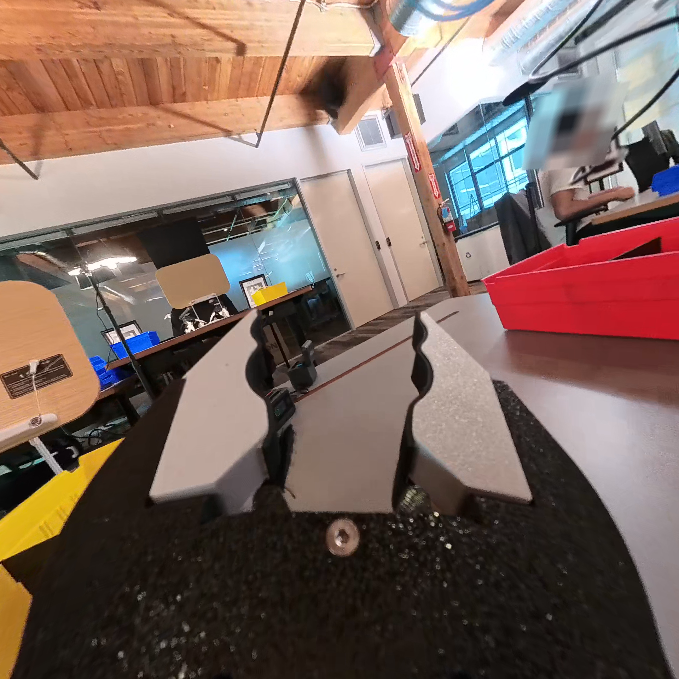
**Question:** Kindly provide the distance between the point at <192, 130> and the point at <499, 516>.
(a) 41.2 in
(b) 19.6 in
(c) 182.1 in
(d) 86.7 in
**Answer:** c

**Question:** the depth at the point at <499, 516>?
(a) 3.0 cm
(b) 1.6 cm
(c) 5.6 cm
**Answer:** c

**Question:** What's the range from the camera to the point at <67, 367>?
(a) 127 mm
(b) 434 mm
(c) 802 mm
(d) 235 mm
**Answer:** b

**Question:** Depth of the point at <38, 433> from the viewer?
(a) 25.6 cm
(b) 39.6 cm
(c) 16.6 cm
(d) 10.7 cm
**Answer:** b

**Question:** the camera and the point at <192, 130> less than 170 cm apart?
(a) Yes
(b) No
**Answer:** b

